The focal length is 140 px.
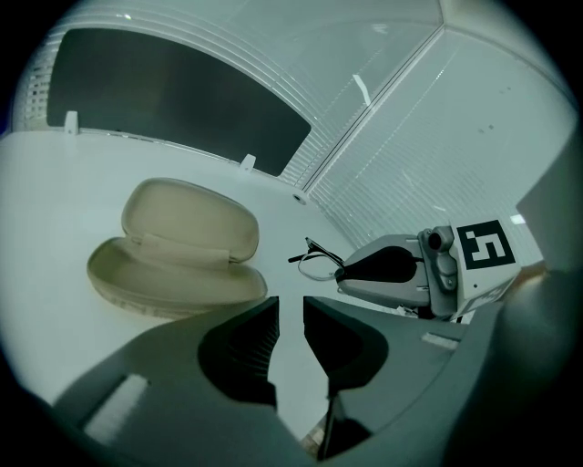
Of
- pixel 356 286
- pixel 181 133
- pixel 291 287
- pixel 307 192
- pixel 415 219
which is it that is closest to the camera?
pixel 356 286

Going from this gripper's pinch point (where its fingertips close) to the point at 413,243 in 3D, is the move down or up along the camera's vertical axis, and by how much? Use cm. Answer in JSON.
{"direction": "up", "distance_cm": 3.9}

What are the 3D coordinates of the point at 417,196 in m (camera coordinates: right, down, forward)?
(0.482, -0.131, 0.409)

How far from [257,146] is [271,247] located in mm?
350

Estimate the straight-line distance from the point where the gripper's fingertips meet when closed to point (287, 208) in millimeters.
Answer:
317

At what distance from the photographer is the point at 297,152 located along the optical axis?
0.504 metres

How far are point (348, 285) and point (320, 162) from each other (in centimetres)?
59.0

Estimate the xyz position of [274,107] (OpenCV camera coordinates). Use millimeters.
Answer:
(-50, -368, 327)

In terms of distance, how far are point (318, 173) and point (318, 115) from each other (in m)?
0.257

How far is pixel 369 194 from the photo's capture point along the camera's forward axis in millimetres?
523

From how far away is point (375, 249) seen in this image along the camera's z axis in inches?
5.94

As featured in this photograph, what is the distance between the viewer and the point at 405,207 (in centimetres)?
43.9

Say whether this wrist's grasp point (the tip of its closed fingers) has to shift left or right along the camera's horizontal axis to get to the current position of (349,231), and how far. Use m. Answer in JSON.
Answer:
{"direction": "right", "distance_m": 0.243}

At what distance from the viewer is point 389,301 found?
11.2 centimetres

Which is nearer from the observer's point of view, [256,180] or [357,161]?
[256,180]

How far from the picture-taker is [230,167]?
14.99 inches

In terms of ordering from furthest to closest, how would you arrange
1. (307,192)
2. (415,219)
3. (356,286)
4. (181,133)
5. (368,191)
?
(307,192) → (368,191) → (415,219) → (181,133) → (356,286)

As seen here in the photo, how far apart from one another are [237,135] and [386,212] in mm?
600

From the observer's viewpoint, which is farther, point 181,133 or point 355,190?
point 355,190

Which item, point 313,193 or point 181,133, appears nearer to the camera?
point 181,133

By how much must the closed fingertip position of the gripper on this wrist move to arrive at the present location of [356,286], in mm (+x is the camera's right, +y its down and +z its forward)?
(61, 6, 22)

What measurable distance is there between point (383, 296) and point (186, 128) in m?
0.523

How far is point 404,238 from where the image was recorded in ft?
0.462

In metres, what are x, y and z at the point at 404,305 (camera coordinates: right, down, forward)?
(0.113, 0.075, 0.106)

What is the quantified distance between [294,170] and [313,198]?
0.167 metres

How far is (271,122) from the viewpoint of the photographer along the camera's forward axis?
0.362 m

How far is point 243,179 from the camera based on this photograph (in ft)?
1.224
